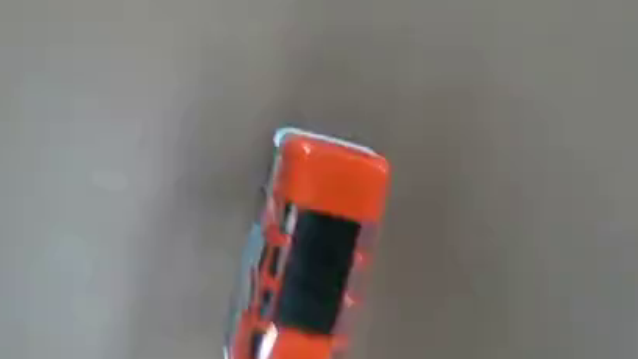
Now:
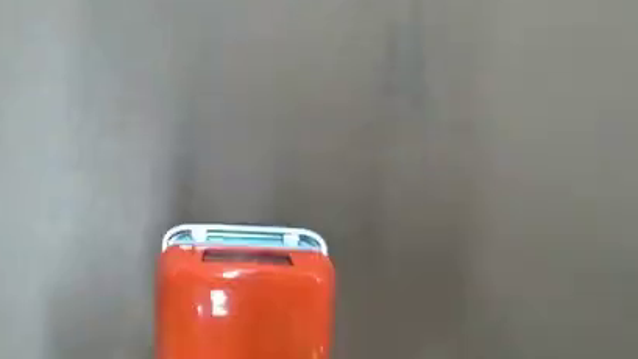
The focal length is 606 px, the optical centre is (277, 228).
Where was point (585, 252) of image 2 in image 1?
out of view
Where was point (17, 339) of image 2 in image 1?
out of view
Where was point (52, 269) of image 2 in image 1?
out of view
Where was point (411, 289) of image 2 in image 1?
out of view
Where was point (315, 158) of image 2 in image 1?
out of view
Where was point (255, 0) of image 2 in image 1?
out of view
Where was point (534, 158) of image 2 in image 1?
out of view
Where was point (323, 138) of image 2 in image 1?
out of view
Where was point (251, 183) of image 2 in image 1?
out of view
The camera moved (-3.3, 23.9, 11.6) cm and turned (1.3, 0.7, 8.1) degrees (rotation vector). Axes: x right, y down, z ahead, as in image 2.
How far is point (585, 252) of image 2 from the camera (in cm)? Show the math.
Same point in image 1: out of view, so can't triangulate
Depth by eye: about 20.9 cm
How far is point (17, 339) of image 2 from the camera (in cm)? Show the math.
Same point in image 1: out of view, so can't triangulate
Depth by eye: about 18.6 cm
